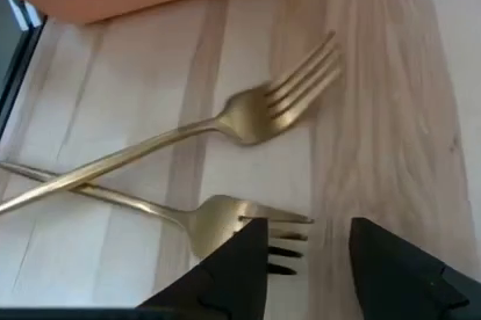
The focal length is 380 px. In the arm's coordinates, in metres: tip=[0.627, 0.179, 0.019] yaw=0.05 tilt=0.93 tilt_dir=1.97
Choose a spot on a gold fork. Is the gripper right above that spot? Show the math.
Gold fork: at (266, 108)
Spot straight below the gripper: (322, 239)
Gap right in the picture: about -0.016 m
Gap up in the picture: about 0.051 m
Picture right, in the arm's axes = (cos(yaw), sin(yaw)) = (cos(0.05), sin(0.05)) = (0.999, 0.050)
Picture up, in the arm's axes = (-sin(yaw), cos(yaw)) = (-0.050, 0.999)
Move = gap right * picture right + gap up * picture up = -0.016 * (0.999, 0.050) + 0.051 * (-0.050, 0.999) = (-0.019, 0.050) m
Goal = tip + move = (0.627, 0.179) + (-0.019, 0.050) = (0.608, 0.229) m
Distance to move = sqrt((-0.019)^2 + 0.050^2) = 0.053 m
Lined up (within 0.02 m)? 0.053 >= 0.02, so no
